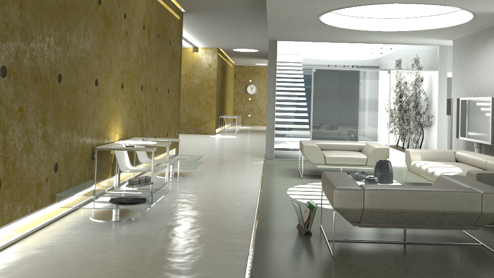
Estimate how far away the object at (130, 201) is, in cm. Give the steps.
Edge pixels: (114, 201), (143, 201)
Real size ≈ 31.2 cm
Apparent size = 143 - 114 = 29 px
Focal length ≈ 470 px
Distance from the camera = focal length · real size / apparent size = 470 · 31.2 / 29 = 505.7 cm
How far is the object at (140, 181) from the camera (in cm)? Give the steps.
Edge pixels: (126, 185), (152, 182)
Real size ≈ 28.6 cm
Apparent size = √((152 - 126)² + (185 - 182)²) = 26 px
Distance from the camera = focal length · real size / apparent size = 470 · 28.6 / 26 = 517.0 cm
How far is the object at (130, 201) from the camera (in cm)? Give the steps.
Edge pixels: (109, 201), (146, 201)
Real size ≈ 38.7 cm
Apparent size = 146 - 109 = 37 px
Distance from the camera = focal length · real size / apparent size = 470 · 38.7 / 37 = 491.6 cm
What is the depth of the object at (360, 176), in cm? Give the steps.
Edge pixels: (351, 177), (367, 173)
Real size ≈ 23.9 cm
Apparent size = √((367 - 351)² + (177 - 173)²) = 16 px
Distance from the camera = focal length · real size / apparent size = 470 · 23.9 / 16 = 702.1 cm
